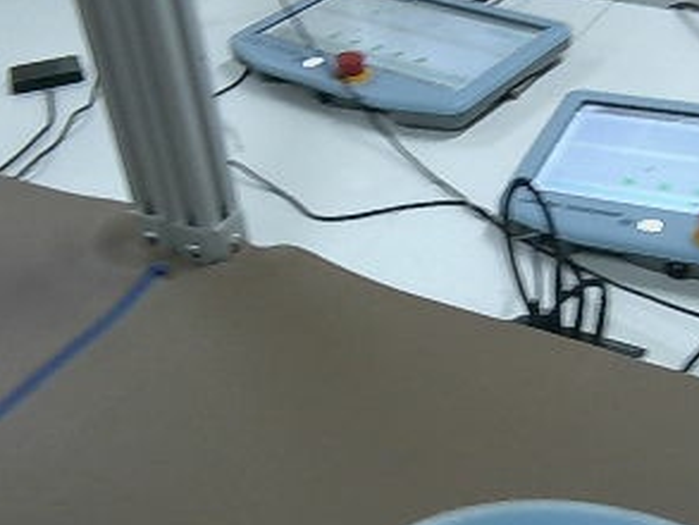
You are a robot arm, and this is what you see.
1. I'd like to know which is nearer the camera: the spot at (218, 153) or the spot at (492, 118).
the spot at (218, 153)
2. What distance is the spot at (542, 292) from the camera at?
79.5 cm
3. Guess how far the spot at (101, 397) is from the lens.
59.5 cm
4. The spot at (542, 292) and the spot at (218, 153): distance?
27.5 cm
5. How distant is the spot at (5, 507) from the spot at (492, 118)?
61.6 cm
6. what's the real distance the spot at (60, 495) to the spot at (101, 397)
6.9 cm
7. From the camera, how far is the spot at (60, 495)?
53.9 cm
